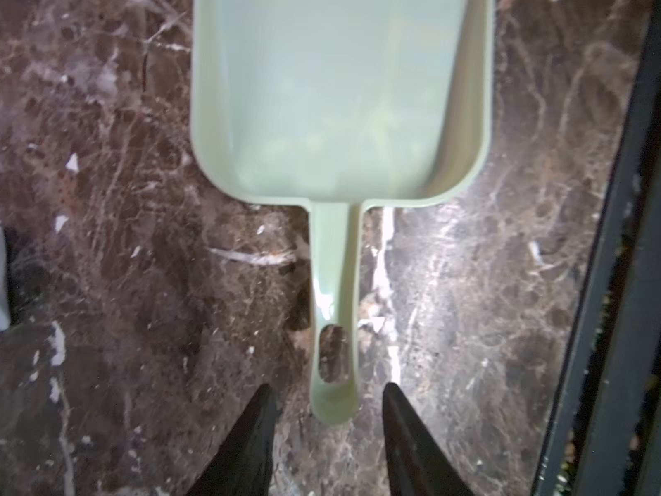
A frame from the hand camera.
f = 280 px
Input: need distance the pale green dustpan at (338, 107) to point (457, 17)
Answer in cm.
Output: 6.8
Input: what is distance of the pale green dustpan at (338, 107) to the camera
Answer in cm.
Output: 13.2
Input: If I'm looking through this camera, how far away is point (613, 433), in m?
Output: 0.140
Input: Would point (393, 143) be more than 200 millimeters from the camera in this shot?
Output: Nope
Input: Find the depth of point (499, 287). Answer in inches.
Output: 5.4
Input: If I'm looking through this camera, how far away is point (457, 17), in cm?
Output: 12.8
